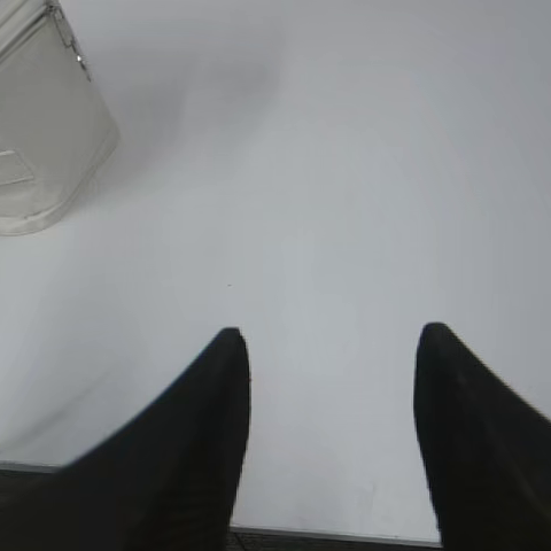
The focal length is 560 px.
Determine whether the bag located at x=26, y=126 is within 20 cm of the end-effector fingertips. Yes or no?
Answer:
no
